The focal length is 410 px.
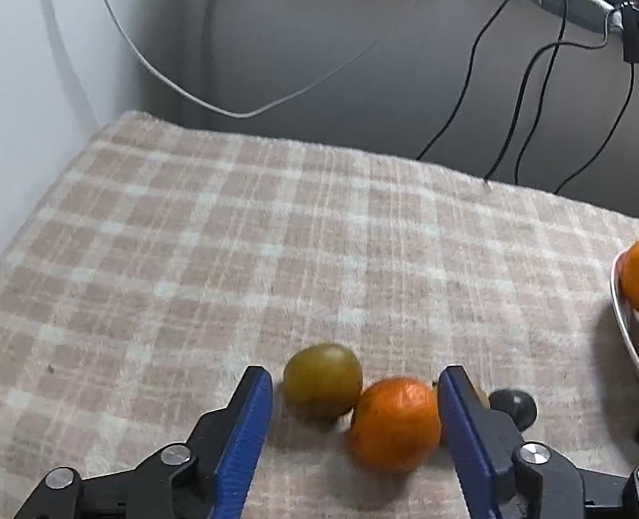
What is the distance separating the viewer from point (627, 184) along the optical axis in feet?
1.49

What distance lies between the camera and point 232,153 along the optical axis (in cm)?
29.2

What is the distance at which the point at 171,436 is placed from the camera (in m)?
0.15

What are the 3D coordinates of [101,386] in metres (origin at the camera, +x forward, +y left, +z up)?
(0.157, 0.097, -0.055)

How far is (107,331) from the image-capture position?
17.7 cm

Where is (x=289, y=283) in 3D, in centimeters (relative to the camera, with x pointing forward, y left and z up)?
(21.5, 1.6, -1.3)

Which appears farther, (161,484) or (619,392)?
(619,392)

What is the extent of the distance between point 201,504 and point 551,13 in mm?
479

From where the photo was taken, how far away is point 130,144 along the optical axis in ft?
0.91

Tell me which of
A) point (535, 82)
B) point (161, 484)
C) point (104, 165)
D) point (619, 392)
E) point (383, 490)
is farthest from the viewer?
point (535, 82)

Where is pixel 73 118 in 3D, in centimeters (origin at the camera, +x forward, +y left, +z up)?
(25.0, 18.3, 10.3)

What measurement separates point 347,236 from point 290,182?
61 mm

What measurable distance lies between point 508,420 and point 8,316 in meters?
0.23

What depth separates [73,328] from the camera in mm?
174

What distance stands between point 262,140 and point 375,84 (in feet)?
0.58

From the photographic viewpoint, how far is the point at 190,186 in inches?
10.22

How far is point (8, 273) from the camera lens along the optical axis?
0.608ft

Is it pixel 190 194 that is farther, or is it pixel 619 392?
pixel 190 194

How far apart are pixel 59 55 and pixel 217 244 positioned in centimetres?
17.4

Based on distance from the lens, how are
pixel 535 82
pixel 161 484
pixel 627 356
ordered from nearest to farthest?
1. pixel 161 484
2. pixel 627 356
3. pixel 535 82

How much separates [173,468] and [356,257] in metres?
0.18

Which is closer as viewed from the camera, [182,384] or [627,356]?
[182,384]

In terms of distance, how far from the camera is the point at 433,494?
5.63 inches
